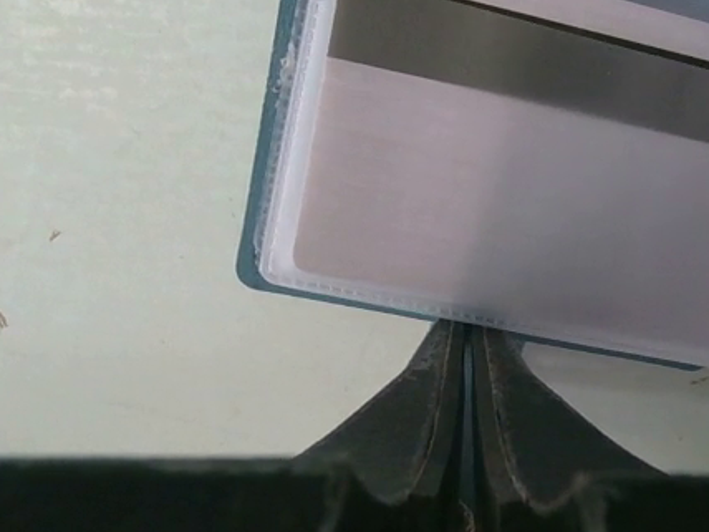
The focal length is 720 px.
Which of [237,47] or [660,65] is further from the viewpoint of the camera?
[237,47]

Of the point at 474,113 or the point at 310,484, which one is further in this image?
the point at 474,113

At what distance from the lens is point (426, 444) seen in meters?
0.080

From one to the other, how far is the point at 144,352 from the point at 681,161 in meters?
0.116

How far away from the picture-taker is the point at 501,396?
9.4cm

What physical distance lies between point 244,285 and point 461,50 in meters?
0.070

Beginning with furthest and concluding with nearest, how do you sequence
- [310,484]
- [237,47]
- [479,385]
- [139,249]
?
[139,249] > [237,47] > [479,385] > [310,484]

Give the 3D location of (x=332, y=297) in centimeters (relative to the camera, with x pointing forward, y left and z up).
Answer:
(12.8, 0.3, -0.5)

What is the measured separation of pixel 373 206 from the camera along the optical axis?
0.118m

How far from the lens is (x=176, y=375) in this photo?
0.544ft

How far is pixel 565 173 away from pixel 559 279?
0.019m

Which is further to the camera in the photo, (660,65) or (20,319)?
(20,319)

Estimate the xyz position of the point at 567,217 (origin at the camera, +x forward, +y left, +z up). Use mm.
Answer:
(116, -36, 8)

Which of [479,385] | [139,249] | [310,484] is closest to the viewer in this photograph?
[310,484]

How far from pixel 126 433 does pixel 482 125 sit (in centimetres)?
11.4

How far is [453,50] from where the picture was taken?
0.105 metres

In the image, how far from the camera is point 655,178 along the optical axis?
111mm

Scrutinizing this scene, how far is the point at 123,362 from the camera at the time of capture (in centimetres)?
16.4

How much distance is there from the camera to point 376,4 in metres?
0.104

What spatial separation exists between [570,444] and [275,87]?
0.269ft

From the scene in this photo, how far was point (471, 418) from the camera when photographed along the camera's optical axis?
9.3cm

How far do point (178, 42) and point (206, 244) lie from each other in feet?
0.130

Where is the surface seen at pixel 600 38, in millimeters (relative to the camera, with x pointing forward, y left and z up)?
(103, -37, 34)
